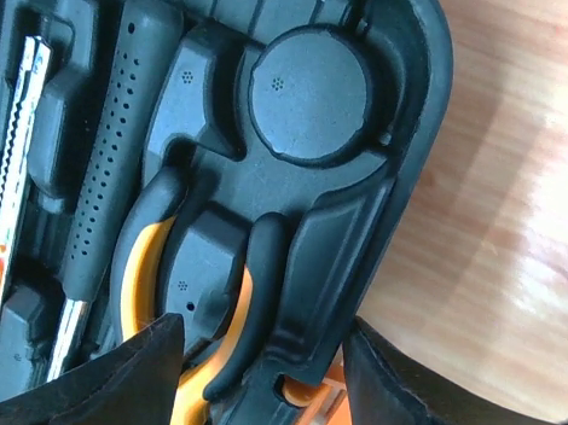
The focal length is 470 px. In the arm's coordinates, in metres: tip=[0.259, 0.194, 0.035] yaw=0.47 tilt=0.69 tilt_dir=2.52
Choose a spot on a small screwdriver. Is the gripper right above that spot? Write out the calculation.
Small screwdriver: at (152, 23)
Where the gripper would land: (261, 326)
Error right in the image: about -0.026 m
Error up in the image: about 0.087 m
Image right, in the arm's axes = (cos(yaw), sin(yaw)) = (cos(0.47), sin(0.47)) = (0.892, 0.453)
Image up, in the arm's axes = (-sin(yaw), cos(yaw)) = (-0.453, 0.892)
Move = error right * image right + error up * image up = -0.026 * (0.892, 0.453) + 0.087 * (-0.453, 0.892) = (-0.063, 0.066) m
Target = tip + move = (0.259, 0.194) + (-0.063, 0.066) = (0.196, 0.260) m
Length of the move = sqrt((-0.063)^2 + 0.066^2) = 0.091 m
Lined up (within 0.02 m)? 0.091 >= 0.02, so no
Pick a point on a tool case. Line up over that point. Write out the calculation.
Tool case: at (221, 153)
Where the gripper would land: (261, 326)
Error right in the image: about -0.011 m
Error up in the image: about 0.053 m
Image right, in the arm's axes = (cos(yaw), sin(yaw)) = (cos(0.47), sin(0.47)) = (0.892, 0.453)
Image up, in the arm's axes = (-sin(yaw), cos(yaw)) = (-0.453, 0.892)
Move = error right * image right + error up * image up = -0.011 * (0.892, 0.453) + 0.053 * (-0.453, 0.892) = (-0.034, 0.042) m
Target = tip + move = (0.259, 0.194) + (-0.034, 0.042) = (0.225, 0.236) m
Length of the move = sqrt((-0.034)^2 + 0.042^2) = 0.054 m
Lined up already (within 0.02 m)? 0.054 >= 0.02, so no
